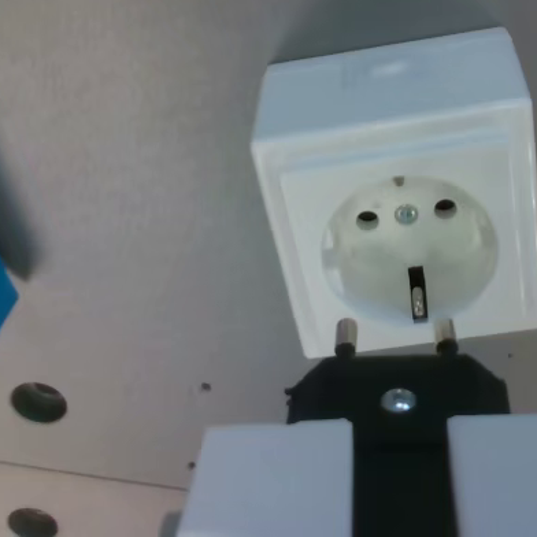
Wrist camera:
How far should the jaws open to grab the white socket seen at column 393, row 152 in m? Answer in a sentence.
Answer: The breadth of the white socket seen at column 393, row 152 is about 0.058 m.
